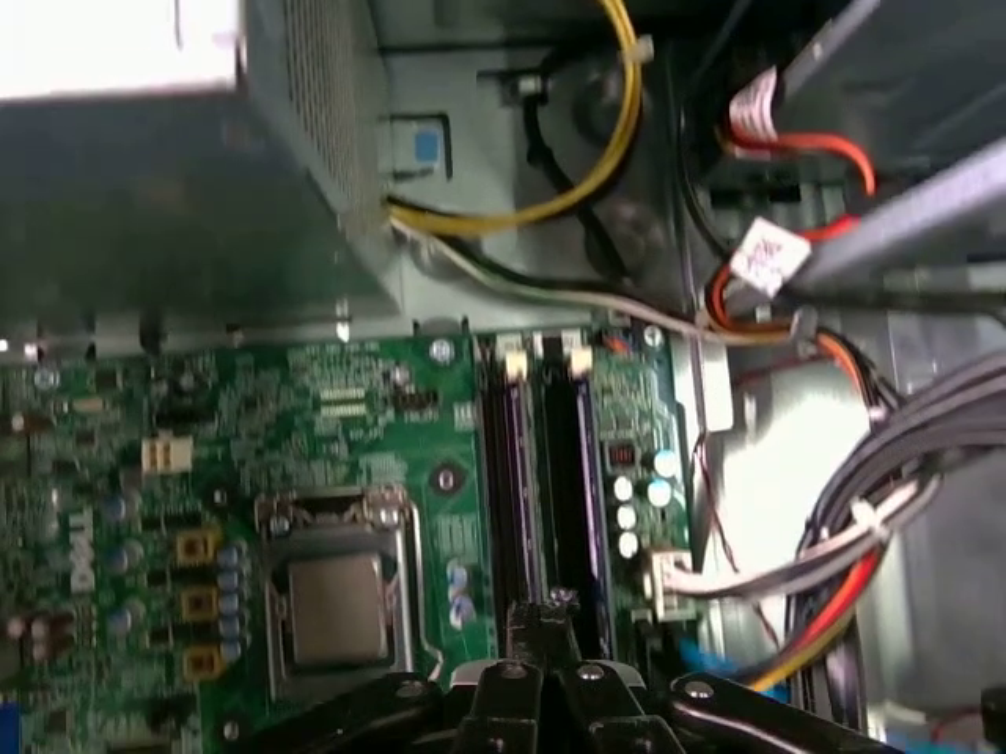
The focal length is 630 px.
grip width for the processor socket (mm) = 30
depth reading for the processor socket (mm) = 200
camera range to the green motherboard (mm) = 207
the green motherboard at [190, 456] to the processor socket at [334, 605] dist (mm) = 69
